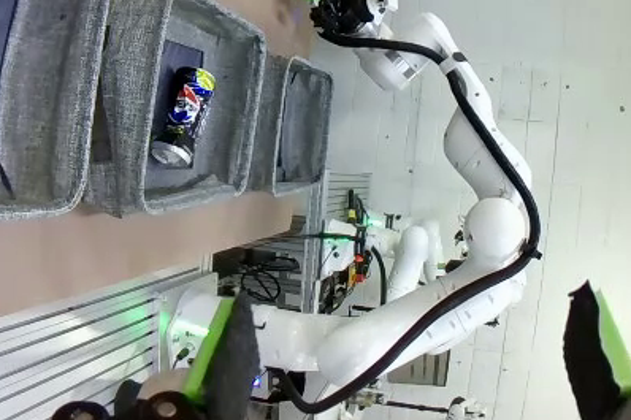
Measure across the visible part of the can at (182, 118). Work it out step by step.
Physical size ≈ 12.2 cm
Edge pixels: (168, 167), (197, 68)
Size in the image = √((197 - 168)² + (167 - 68)²) = 103 px
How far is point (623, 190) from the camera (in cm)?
340.5
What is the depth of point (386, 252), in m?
2.10
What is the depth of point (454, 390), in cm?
344.1
